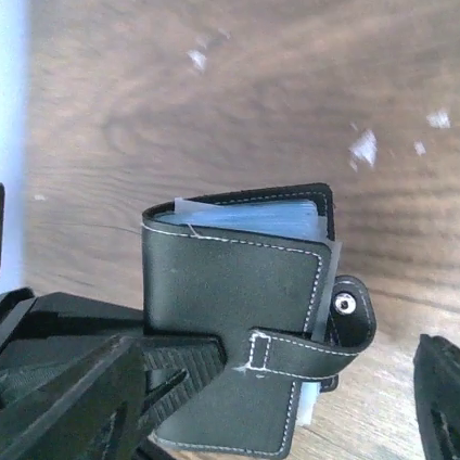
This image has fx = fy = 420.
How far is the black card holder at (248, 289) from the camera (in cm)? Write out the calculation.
Real span ≈ 8.8 cm
Edge pixels: (146, 322), (367, 346)
Span in pixels = sqrt((367 - 146)^2 + (346 - 322)^2) = 222 px
Distance from the camera = focal length * real span / span in pixels = 420 * 8.8 / 222 = 16.6 cm
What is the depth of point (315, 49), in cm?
25.6
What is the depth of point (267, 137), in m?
0.281
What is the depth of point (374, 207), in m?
0.232
